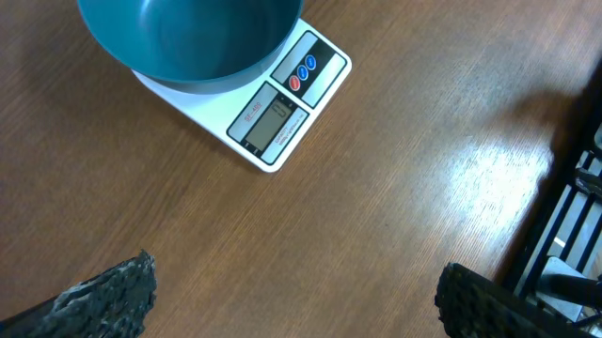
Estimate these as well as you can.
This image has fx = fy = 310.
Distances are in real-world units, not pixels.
The direct distance between point (85, 244) and point (137, 217) works out to two inches.
Of point (569, 58) and point (217, 192), the one nearer the lens is point (217, 192).
From the camera's viewpoint, the closer of point (558, 14) and point (85, 244) is point (85, 244).
From the lens, point (71, 267) is about eleven inches away.
From the lens, point (49, 253) is about eleven inches away.
